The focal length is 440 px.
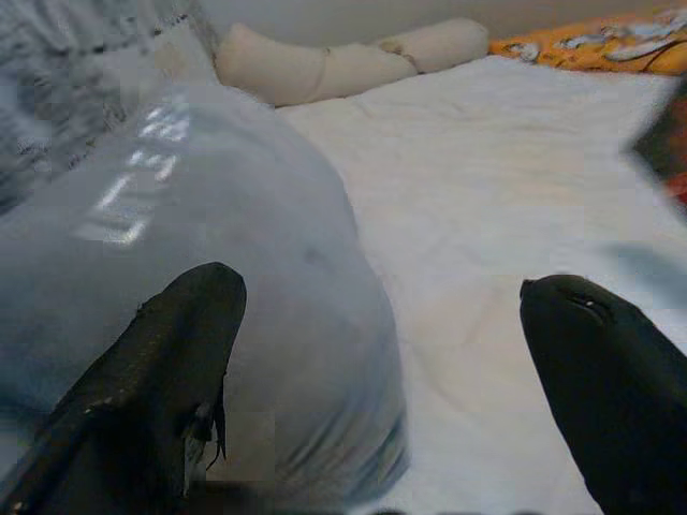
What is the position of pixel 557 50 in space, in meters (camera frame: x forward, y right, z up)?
(1.089, 0.523, 0.521)

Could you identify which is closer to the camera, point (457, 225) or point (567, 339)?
point (567, 339)

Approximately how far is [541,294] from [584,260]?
390 millimetres

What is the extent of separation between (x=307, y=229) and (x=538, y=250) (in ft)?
0.938

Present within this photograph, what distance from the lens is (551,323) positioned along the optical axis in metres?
0.088

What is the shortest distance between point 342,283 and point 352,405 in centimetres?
7.1

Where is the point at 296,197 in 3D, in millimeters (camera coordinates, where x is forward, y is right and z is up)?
(298, -35, 42)

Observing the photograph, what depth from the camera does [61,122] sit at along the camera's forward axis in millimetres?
328

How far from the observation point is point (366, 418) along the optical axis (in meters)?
0.248

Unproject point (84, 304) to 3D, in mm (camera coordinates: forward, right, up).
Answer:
(167, -101, -17)

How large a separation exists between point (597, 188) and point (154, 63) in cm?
60.2

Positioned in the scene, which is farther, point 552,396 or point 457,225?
point 457,225

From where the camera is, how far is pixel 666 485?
6.1 centimetres

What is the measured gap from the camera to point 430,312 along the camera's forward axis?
1.332 feet

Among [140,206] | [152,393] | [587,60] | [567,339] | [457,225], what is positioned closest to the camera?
[152,393]

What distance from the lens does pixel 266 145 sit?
0.318 meters

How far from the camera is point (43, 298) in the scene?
0.162 m

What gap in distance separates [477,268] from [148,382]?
418 millimetres

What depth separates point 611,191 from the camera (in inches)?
20.81

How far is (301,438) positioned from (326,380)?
32 millimetres

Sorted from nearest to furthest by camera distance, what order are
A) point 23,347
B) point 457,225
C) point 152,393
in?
1. point 152,393
2. point 23,347
3. point 457,225

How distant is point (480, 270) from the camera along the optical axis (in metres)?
0.444

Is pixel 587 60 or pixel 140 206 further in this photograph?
pixel 587 60
